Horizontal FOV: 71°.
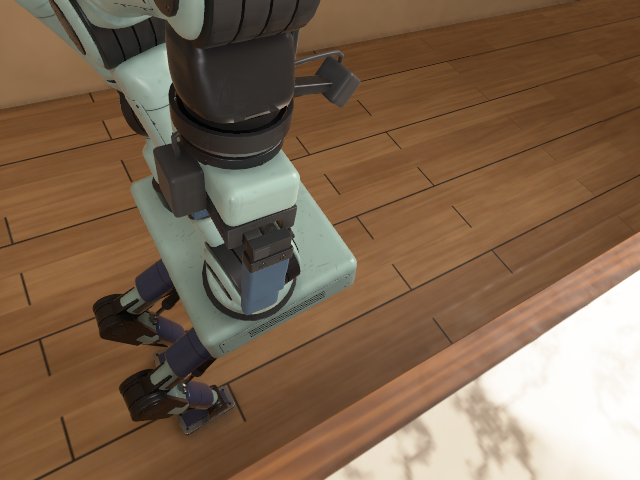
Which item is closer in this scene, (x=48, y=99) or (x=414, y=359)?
(x=414, y=359)

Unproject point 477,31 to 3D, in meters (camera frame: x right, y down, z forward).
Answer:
(1.057, -1.399, 2.988)

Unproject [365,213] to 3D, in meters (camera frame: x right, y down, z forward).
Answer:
(0.193, -0.112, 1.885)

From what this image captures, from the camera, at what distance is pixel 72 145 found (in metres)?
1.836

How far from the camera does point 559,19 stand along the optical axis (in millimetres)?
3308

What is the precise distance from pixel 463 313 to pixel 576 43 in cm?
253.7

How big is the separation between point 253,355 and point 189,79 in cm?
132.4

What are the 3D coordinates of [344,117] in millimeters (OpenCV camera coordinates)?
(123, -614, 2232)

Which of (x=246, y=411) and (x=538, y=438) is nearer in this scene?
(x=538, y=438)

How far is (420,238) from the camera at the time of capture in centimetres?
185.5

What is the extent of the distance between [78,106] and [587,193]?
2.428 meters

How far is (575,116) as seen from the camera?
2.584 m

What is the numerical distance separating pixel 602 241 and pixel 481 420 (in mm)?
1874

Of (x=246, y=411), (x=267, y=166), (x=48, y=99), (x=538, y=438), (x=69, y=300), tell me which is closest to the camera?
(x=267, y=166)

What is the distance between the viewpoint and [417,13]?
2736 mm

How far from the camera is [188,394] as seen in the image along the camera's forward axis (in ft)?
3.502

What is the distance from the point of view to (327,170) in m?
1.996

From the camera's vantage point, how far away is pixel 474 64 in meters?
2.735

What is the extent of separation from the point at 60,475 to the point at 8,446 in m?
0.166

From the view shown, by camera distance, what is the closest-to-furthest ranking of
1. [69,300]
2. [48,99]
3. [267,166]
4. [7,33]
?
[267,166] < [69,300] < [7,33] < [48,99]

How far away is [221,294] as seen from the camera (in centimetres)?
65.7

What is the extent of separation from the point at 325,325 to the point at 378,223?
0.531m

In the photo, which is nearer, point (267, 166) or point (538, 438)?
point (267, 166)
